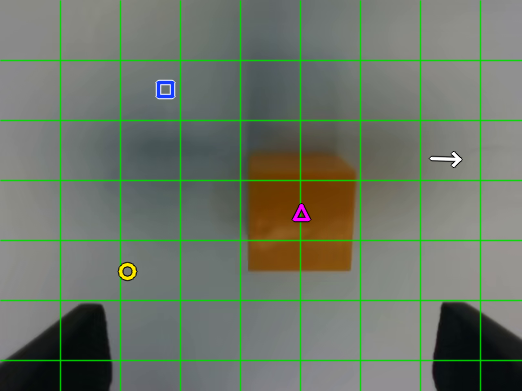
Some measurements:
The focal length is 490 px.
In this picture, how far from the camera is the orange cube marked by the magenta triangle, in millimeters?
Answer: 183
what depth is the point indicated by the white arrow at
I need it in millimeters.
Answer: 221
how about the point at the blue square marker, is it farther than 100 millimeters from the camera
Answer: Yes.
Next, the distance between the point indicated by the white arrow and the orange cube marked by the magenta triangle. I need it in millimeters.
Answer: 85
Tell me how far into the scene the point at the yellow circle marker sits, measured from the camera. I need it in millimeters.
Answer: 224
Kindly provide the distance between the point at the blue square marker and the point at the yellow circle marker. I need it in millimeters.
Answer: 83
